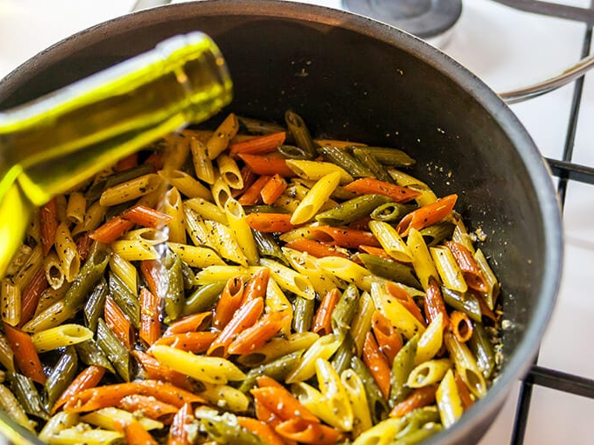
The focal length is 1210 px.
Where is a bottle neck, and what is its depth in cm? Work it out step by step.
Location: (111, 115)
Edge pixels: (9, 160), (223, 63)
Span in the image = sqrt((223 - 9)^2 + (160 - 63)^2) = 235 px
True span ≈ 7.8 cm
Distance from the camera = focal length * true span / span in the image = 1210 * 7.8 / 235 = 40.2 cm
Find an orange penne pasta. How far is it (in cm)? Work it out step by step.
Location: (128, 390)
Edge pixels: (65, 404), (201, 397)
Span in the image = sqrt((201 - 65)^2 + (404 - 397)^2) = 136 px
True span ≈ 5.4 cm
Distance from the camera = focal length * true span / span in the image = 1210 * 5.4 / 136 = 48.0 cm
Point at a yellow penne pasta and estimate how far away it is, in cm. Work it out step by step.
Location: (197, 365)
Edge pixels: (150, 350), (243, 378)
Span in the image = sqrt((243 - 150)^2 + (378 - 350)^2) = 97 px
True span ≈ 3.9 cm
Distance from the camera = focal length * true span / span in the image = 1210 * 3.9 / 97 = 48.6 cm
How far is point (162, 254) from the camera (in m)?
0.536
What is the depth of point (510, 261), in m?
0.503
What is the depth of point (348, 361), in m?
0.491
